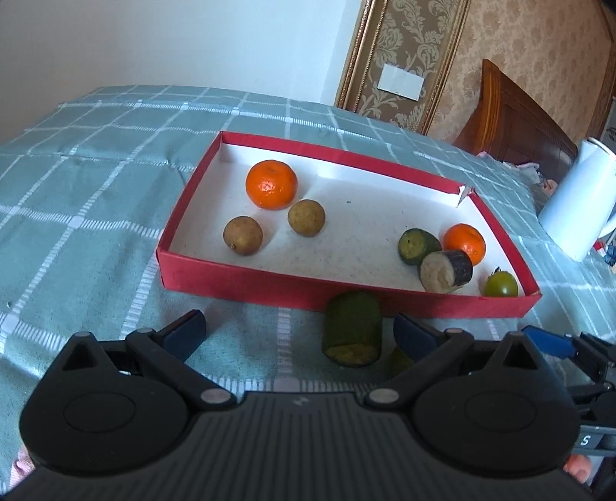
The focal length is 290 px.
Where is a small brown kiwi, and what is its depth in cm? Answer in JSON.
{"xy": [242, 234], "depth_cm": 18.6}
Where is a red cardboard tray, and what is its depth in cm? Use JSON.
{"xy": [370, 199], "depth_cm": 30.1}
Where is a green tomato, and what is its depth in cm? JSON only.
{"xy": [501, 284], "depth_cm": 20.1}
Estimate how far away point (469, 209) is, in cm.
32.6
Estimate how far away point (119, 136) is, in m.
0.306
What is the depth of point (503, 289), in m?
0.198
